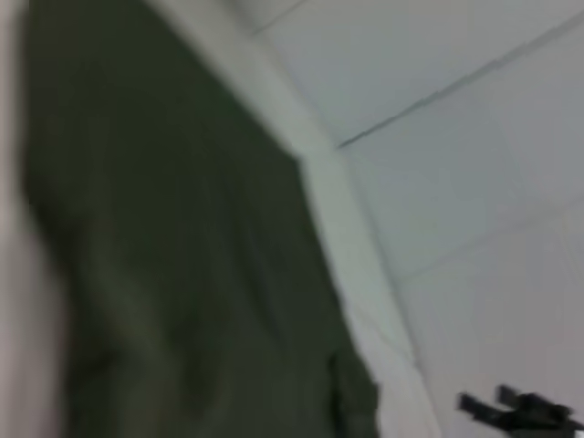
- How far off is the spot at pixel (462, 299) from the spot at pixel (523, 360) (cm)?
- It's about 15.6 cm.
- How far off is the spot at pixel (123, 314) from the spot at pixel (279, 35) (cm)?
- It's about 91.0 cm.
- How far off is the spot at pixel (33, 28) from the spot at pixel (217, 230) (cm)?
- It's about 21.6 cm.
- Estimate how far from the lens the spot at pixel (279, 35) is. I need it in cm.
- Roughly 110.3 cm.
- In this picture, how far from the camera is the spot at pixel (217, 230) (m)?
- Looks like 0.507 m.
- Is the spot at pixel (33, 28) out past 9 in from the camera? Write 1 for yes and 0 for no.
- 1
